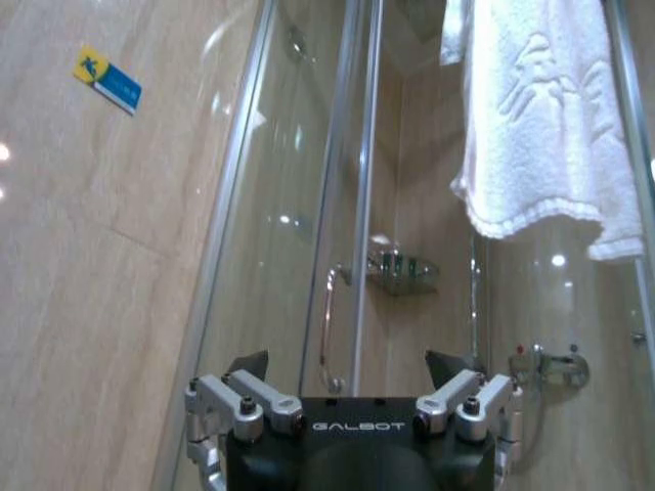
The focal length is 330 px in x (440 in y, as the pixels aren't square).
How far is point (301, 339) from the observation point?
0.539m

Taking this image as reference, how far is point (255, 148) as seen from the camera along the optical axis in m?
0.936

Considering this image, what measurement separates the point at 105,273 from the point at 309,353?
0.447 m

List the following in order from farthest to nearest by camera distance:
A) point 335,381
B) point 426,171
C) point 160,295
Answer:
point 426,171, point 160,295, point 335,381

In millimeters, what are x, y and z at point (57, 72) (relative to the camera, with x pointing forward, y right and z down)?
(648, -531, -263)

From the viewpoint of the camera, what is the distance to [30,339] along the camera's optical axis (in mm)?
568

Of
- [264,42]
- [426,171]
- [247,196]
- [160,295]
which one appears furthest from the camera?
[426,171]

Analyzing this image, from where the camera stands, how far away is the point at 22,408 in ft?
1.801

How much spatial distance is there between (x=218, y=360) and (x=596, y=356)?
101.3 cm

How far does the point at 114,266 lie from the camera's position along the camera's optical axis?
0.674 metres

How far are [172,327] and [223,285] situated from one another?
130 millimetres

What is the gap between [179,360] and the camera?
724 mm

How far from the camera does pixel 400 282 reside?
4.402ft

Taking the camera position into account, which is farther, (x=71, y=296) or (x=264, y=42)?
(x=264, y=42)

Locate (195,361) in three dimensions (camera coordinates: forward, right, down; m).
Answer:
(0.722, -0.290, 0.179)

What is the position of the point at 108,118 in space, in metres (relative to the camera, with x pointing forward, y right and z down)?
(0.704, -0.469, -0.212)

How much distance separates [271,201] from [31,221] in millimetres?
504

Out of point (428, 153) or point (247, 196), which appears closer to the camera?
point (247, 196)

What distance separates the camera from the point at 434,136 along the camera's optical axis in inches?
59.70

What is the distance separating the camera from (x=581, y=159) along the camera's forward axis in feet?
1.270

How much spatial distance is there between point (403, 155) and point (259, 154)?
871 mm

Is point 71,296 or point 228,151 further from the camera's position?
point 228,151

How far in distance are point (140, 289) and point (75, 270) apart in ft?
0.385
